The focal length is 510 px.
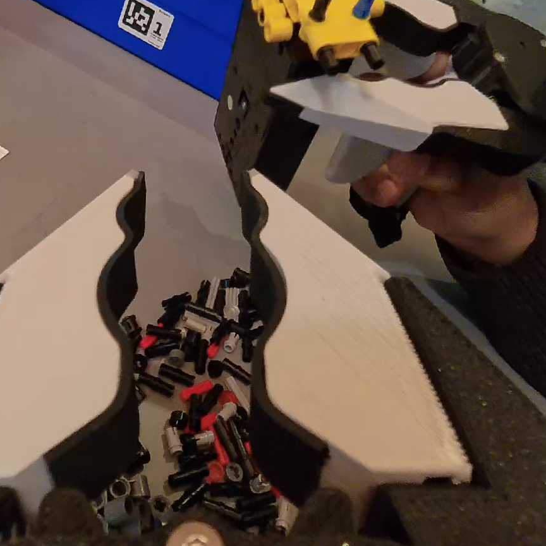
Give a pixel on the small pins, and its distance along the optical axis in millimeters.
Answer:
(202, 396), 220 millimeters

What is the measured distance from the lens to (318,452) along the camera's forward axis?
0.071 metres

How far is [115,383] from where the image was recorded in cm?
7.3

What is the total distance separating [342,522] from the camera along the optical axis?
6.2 cm

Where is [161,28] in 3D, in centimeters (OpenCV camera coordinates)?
(-9.0, -19.3, 37.5)

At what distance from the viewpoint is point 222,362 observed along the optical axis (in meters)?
0.239

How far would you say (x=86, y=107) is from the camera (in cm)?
31.7

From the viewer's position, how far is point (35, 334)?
7.8cm

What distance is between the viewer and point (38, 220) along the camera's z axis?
0.238 m

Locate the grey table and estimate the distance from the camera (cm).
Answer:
[12,81], 29.5 cm

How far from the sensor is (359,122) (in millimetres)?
193
